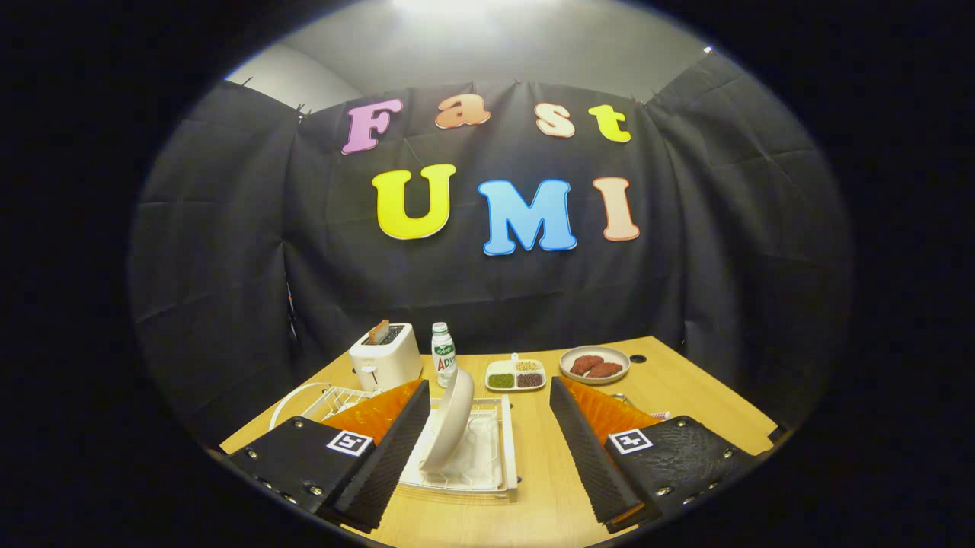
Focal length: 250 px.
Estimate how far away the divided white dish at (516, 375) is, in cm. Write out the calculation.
Physical size ≈ 14.7 cm
Edge pixels: (485, 374), (545, 371)
Size in the image = √((545 − 485)² + (374 − 371)²) = 60 px
Distance from the camera = focal length × physical size ÷ size in the image = 250 × 14.7 ÷ 60 = 61.2 cm
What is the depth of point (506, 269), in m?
0.88
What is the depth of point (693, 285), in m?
0.81
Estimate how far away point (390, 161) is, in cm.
79.4
